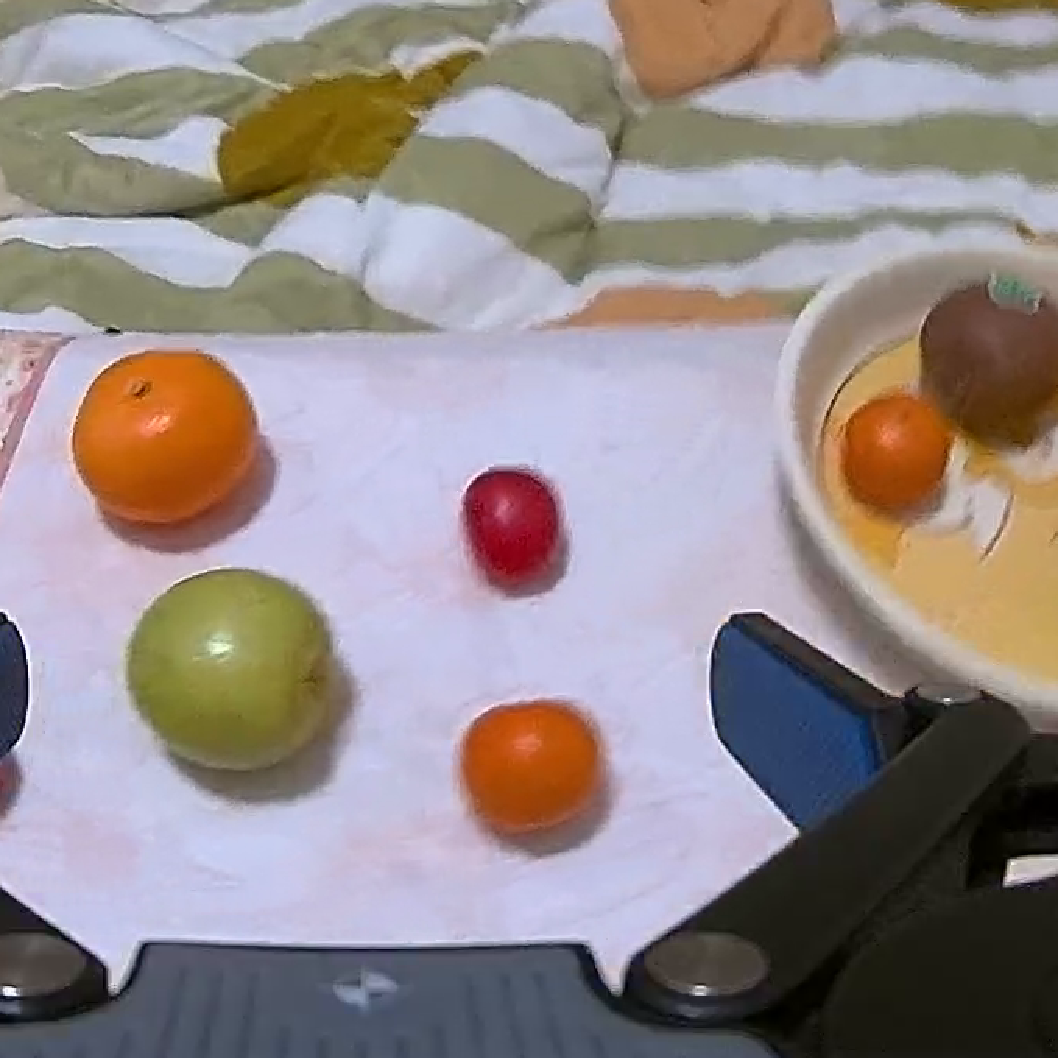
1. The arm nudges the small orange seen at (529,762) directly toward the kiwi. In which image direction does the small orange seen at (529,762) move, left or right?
Right
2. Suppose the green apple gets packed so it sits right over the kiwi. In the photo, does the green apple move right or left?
Right
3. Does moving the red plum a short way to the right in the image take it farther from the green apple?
Yes
